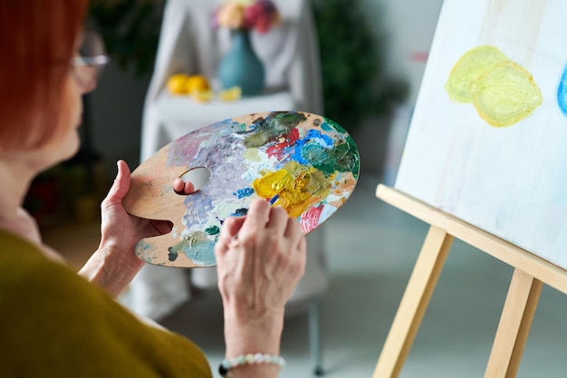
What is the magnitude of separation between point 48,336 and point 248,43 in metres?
1.73

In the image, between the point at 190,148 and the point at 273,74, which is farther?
the point at 273,74

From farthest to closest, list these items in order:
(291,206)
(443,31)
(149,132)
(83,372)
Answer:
(149,132) > (443,31) > (291,206) > (83,372)

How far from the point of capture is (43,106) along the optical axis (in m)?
0.66

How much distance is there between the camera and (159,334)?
74 cm

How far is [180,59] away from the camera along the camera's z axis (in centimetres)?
227

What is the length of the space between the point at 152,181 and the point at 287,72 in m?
1.28

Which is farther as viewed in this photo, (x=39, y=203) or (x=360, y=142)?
(x=360, y=142)

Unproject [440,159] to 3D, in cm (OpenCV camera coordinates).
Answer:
(30, -6, 123)

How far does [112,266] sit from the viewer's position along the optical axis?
39.6 inches

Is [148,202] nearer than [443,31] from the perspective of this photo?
Yes

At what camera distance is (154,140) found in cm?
210

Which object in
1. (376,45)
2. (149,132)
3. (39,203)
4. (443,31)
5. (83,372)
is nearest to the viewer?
(83,372)

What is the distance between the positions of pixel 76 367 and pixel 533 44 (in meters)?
0.87

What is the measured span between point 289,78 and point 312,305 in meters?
0.79

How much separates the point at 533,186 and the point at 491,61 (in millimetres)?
239

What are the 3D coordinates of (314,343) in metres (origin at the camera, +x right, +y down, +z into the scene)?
(0.11, 0.53, 2.22)

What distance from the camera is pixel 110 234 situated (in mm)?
1022

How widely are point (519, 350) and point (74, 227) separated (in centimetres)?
269

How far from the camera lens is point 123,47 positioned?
3.58 m

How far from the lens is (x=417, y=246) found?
3.20 meters

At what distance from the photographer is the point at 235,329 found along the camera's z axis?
804mm

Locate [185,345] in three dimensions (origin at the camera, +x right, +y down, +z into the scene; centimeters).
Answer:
(-12, 19, 77)
